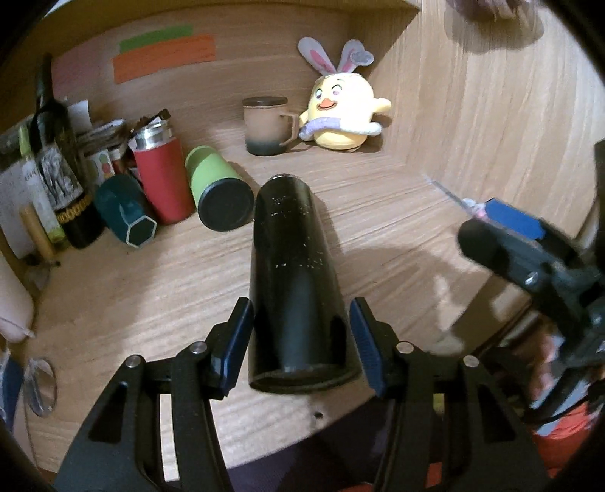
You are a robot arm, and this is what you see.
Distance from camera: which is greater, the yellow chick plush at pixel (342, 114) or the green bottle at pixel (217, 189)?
The yellow chick plush is further away.
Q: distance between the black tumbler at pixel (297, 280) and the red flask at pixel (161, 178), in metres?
roughly 0.215 metres
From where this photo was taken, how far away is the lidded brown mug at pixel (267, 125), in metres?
0.393 metres or so.
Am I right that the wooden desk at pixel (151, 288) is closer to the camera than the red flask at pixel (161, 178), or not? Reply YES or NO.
YES
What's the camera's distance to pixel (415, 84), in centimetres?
The depth is 33.3 centimetres.
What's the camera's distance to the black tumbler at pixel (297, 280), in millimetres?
That's 125 millimetres.
